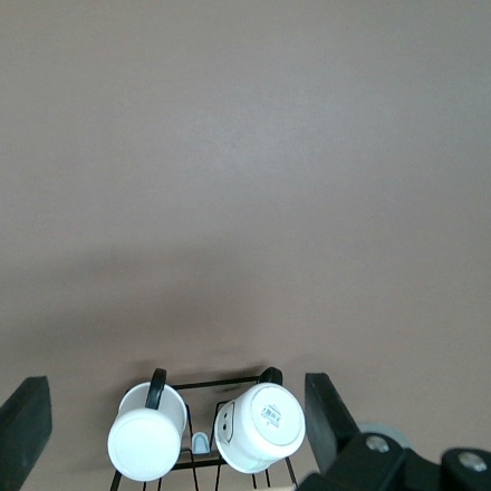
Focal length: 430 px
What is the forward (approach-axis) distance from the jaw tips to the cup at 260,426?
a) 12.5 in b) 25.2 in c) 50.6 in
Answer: a)
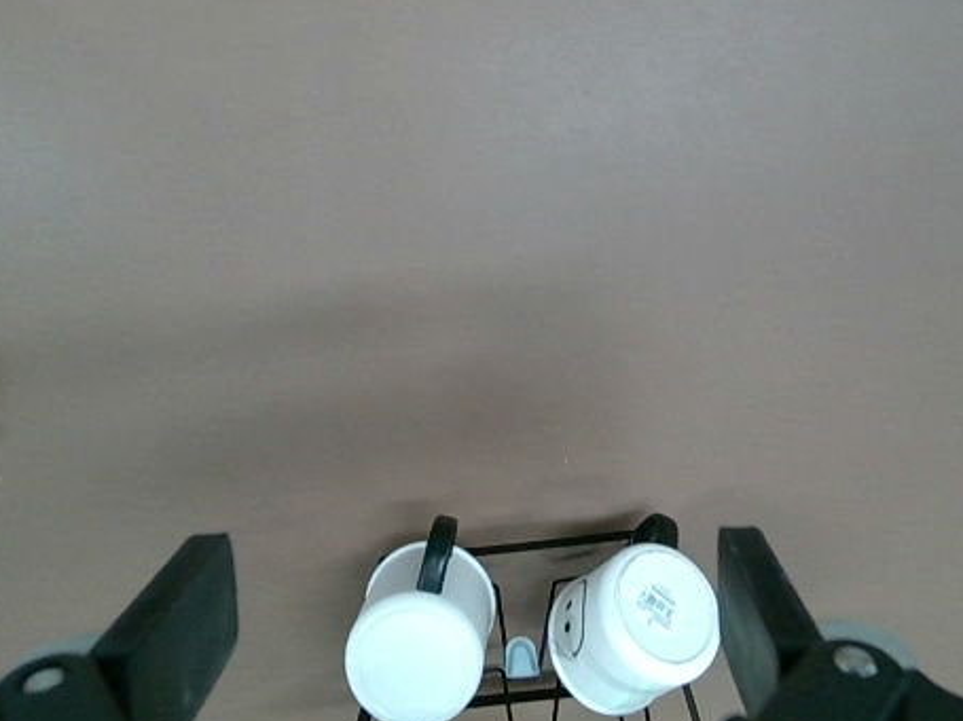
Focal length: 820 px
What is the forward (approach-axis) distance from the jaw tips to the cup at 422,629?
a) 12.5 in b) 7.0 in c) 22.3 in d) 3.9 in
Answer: a)
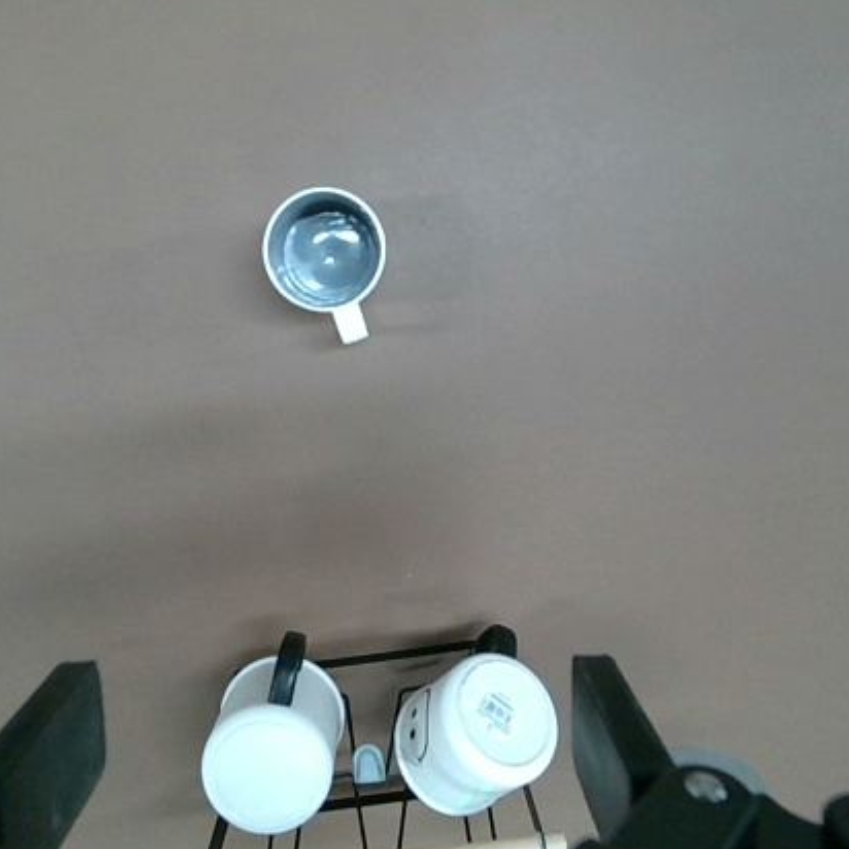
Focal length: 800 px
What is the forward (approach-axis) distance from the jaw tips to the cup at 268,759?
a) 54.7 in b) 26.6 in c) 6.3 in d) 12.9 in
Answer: d)
